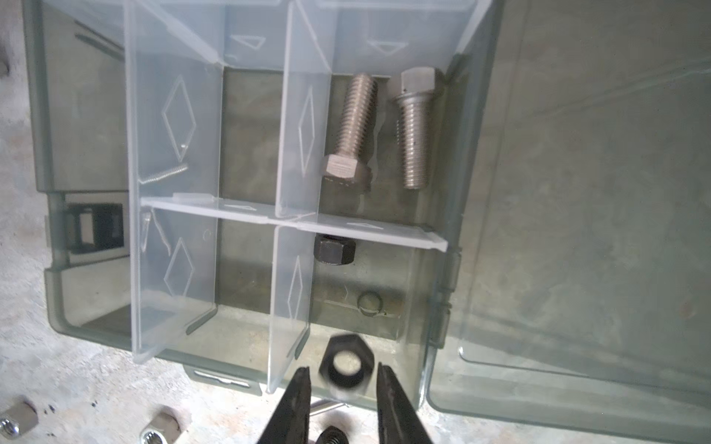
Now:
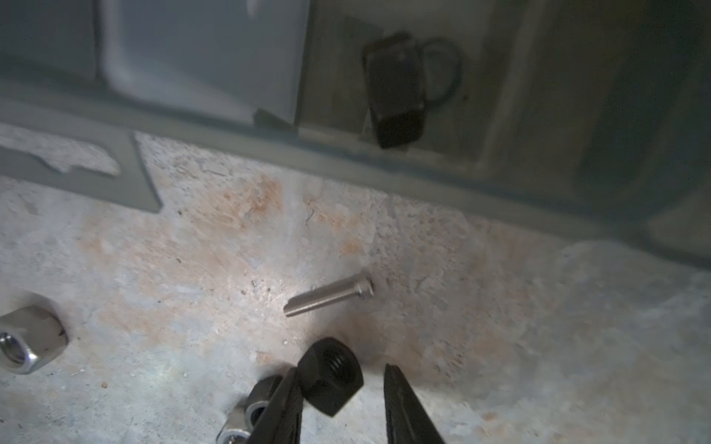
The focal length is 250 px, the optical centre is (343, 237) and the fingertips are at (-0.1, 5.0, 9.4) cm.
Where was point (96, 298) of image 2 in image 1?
[201, 407]
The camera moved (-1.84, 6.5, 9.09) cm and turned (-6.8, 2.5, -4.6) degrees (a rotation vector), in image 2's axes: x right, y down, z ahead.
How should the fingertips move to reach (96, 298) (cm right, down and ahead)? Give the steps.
Match in image 1: (201, 407)
Lens distortion: small
Corrected for the turn = (201, 407) rotated by (6.8, -2.5, 4.6) degrees = (185, 359)
Parallax in x = 185 - 96 = 89 px
Pixels from centre = 185 - 343 = -158 px
Depth = (focal length * move right - pixels from centre * move ahead) / parallax = (250 * (-1.84) - (-158) * 9.09) / 89 = (-460 - (-1436.22)) / 89 = 976.22 / 89 = 11.0 cm
Right of the camera ≈ -10.9 cm
Down from the camera ≈ 2.5 cm
From the fingertips = (right, down, depth) - fingertips = (-10.9, 2.5, 11.0) - (-0.1, 5.0, 9.4) = (-10.8, -2.5, 1.6) cm
Would the fingertips close on that exact spot? no
